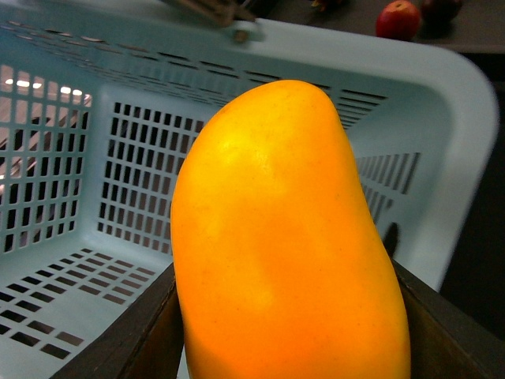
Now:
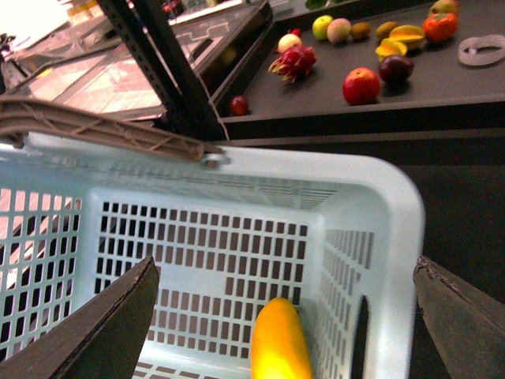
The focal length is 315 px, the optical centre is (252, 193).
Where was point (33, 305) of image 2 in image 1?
[26, 200]
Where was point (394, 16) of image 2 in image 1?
out of view
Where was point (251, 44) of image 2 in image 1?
out of view
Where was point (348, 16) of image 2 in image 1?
out of view
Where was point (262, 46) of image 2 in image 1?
out of view
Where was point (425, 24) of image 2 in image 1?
out of view
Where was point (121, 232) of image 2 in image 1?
[122, 139]
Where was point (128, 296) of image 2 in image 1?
on the gripper
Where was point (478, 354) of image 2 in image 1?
on the gripper
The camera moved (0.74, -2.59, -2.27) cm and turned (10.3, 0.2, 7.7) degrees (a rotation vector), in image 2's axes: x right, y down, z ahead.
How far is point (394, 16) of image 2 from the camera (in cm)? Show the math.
Same point in image 1: out of view, so can't triangulate
Estimated depth ≈ 108.6 cm
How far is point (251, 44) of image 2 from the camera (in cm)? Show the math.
Same point in image 1: out of view, so can't triangulate
Estimated depth ≈ 123.6 cm
